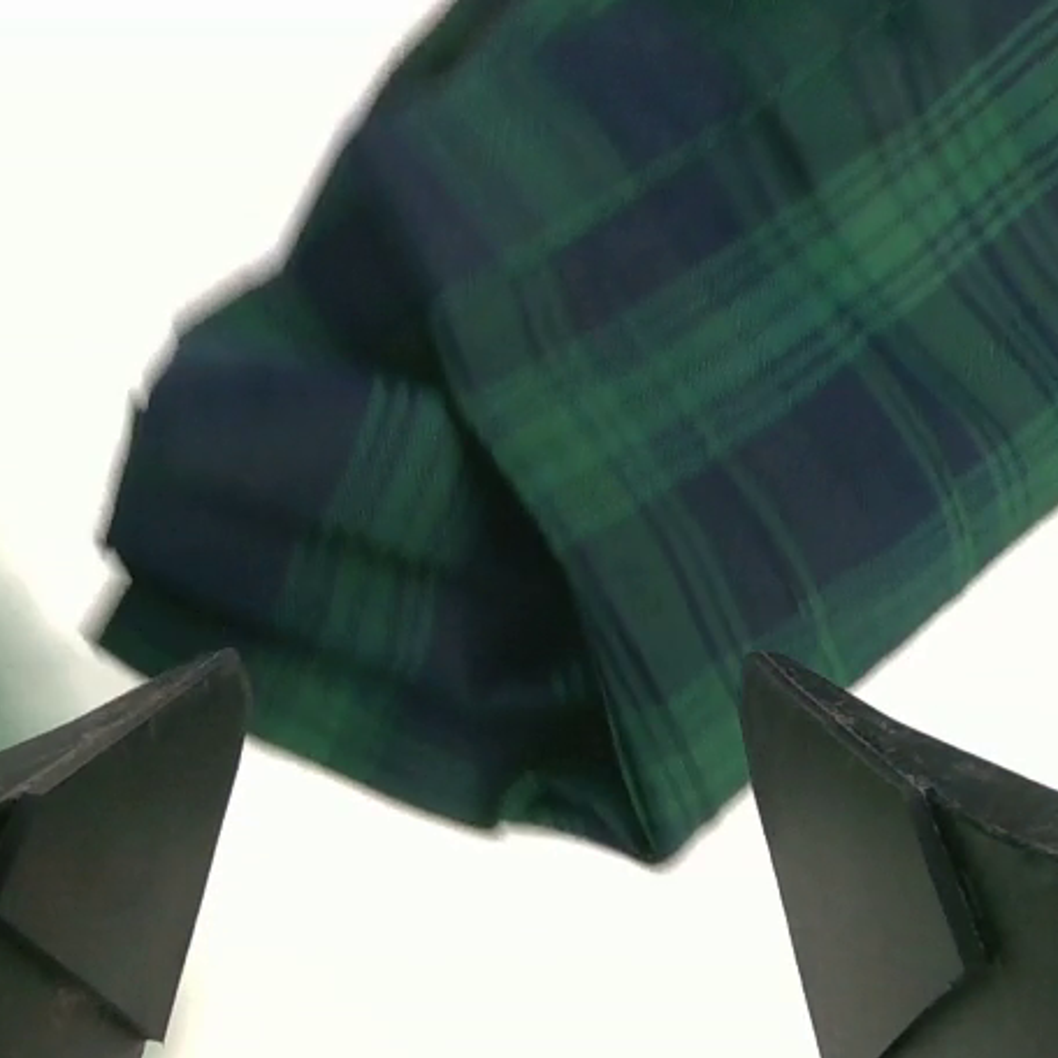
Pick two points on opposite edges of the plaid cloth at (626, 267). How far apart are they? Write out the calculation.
Physical size ≈ 19.0 cm
Edge pixels: (416, 47), (945, 601)
Size in pixels = √((945 - 416)² + (601 - 47)²) = 766 px
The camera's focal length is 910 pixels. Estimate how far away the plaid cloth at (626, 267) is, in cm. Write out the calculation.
Depth = focal length · physical size / size in pixels = 910 · 19.0 / 766 = 22.6 cm
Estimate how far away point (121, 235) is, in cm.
23.0
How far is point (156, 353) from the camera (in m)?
0.24
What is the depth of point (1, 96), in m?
0.22
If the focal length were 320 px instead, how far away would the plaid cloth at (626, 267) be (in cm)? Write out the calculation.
Depth = focal length · physical size / size in pixels = 320 · 19.0 / 766 = 7.9 cm
